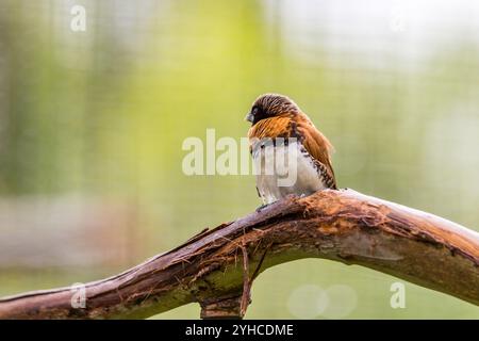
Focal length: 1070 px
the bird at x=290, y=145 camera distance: 27.4 inches
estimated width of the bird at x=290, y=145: 1.9 inches
